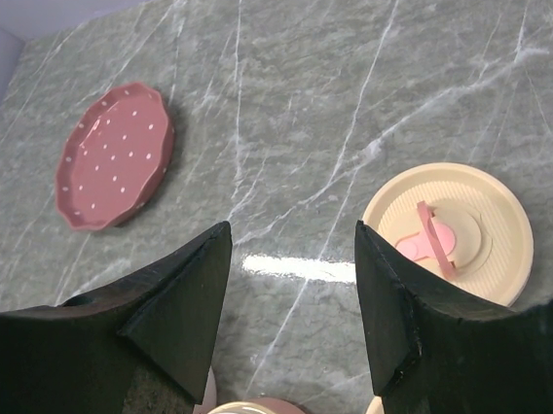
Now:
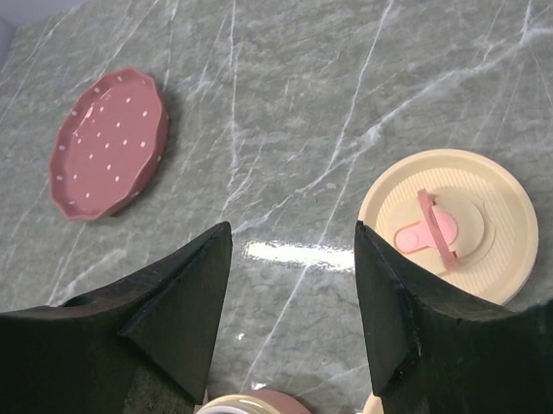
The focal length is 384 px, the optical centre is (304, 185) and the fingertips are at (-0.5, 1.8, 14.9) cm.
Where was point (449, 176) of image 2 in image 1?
[447, 189]
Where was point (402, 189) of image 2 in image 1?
[402, 201]
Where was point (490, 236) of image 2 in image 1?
[487, 247]
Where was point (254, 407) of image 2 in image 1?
out of view
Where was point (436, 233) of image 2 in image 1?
[435, 244]
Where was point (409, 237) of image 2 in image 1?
[409, 247]
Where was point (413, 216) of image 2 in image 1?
[413, 227]
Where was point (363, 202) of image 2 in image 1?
[364, 213]
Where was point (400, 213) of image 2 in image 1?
[400, 224]
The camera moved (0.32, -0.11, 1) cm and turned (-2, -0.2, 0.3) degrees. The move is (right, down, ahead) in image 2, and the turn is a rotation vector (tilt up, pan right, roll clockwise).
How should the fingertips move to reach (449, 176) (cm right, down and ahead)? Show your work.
Same point in image 1: (447, 189)
Lens distortion: small
With the camera's turn undone = (447, 189) rotated by (2, 0.2, -0.3) degrees = (449, 175)
Shift in y = 175 - 176 = -1 px, too small to triangulate
Depth by eye ≈ 26.7 cm
Right of the camera = (x - centre x) · depth / focal length = (449 - 304) · 26.7 / 384 = 10.1 cm
Down from the camera = (y - centre y) · depth / focal length = (176 - 185) · 26.7 / 384 = -0.6 cm
Offset = (right, down, depth) - fingertips = (10.1, -0.6, 26.7) - (-0.5, 1.8, 14.9) = (10.6, -2.4, 11.8) cm
If I closed now, would that point be between the fingertips? no
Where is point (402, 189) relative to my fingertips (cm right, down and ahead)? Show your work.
Same point in image 1: (402, 201)
Lens distortion: small
With the camera's turn undone = (402, 201) rotated by (2, 0.2, -0.3) degrees = (403, 187)
Shift in y = 187 - 189 = -2 px, too small to triangulate
Depth by eye ≈ 28.0 cm
Right of the camera = (x - centre x) · depth / focal length = (402 - 304) · 28.0 / 384 = 7.1 cm
Down from the camera = (y - centre y) · depth / focal length = (189 - 185) · 28.0 / 384 = 0.3 cm
Offset = (right, down, depth) - fingertips = (7.1, 0.3, 28.0) - (-0.5, 1.8, 14.9) = (7.6, -1.5, 13.1) cm
If I closed now, would that point be between the fingertips? no
